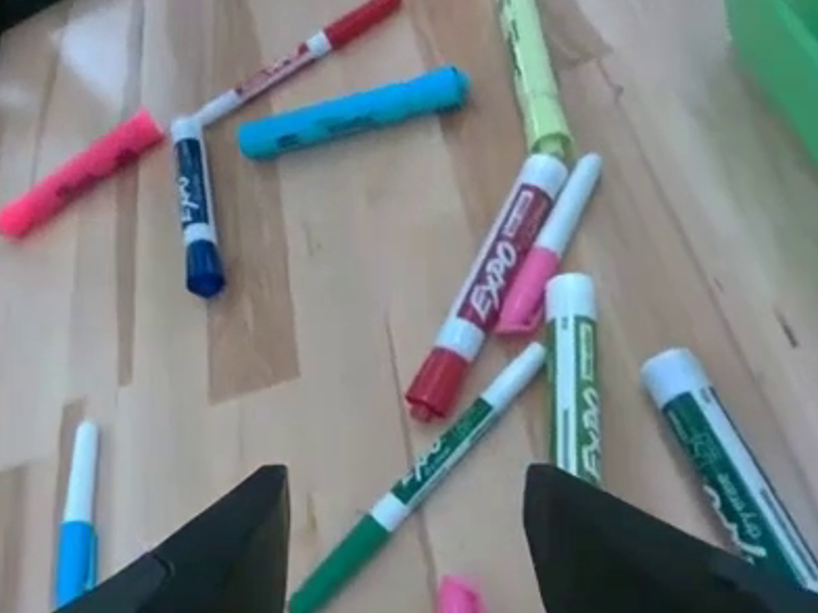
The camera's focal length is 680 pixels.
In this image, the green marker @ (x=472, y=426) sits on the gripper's right.
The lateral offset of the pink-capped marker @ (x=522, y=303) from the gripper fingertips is 6 cm to the right.
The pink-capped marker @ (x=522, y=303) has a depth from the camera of 26 cm.
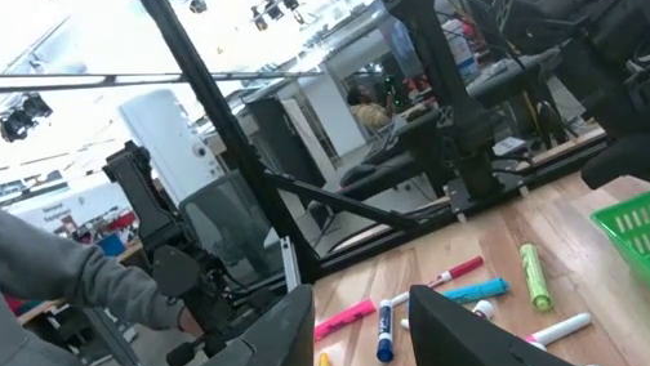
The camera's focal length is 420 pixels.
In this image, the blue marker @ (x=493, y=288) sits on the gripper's right.
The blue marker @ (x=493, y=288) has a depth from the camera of 46 cm.
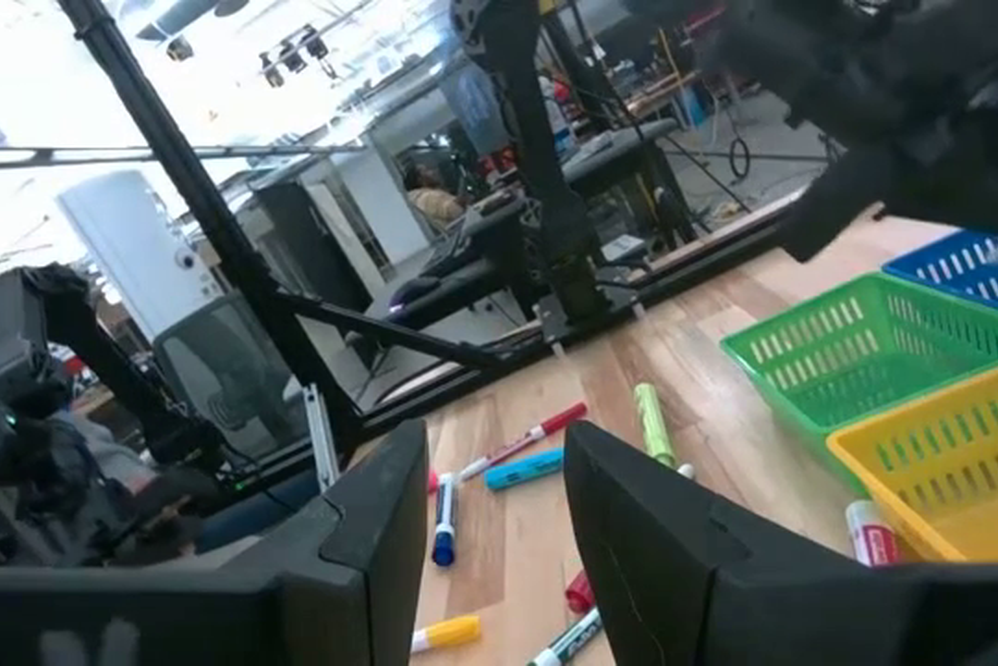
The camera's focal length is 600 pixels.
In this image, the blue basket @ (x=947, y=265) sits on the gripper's right.
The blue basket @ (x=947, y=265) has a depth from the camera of 40 cm.
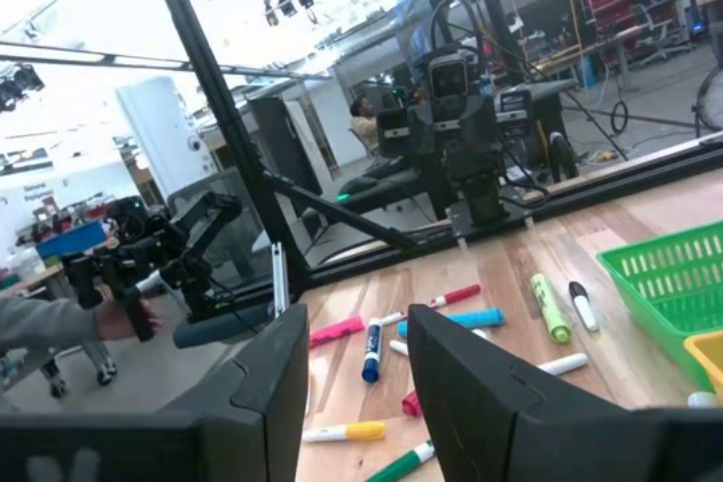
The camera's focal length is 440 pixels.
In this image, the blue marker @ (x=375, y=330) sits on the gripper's right.
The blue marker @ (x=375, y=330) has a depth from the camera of 54 cm.
